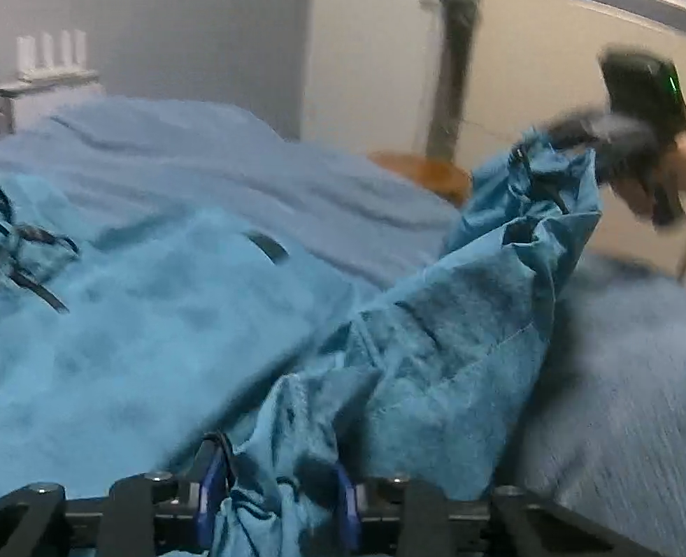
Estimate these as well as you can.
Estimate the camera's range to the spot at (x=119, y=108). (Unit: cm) Depth: 111.4 cm.
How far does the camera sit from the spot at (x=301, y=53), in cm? The camera is 296.9 cm from the spot at (x=301, y=53).
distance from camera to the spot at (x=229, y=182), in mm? It's about 865 mm away.
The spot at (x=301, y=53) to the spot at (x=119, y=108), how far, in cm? Around 211.1 cm, point to point.
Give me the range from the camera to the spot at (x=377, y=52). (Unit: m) Its depth is about 2.709 m.
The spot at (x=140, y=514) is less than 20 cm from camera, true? yes
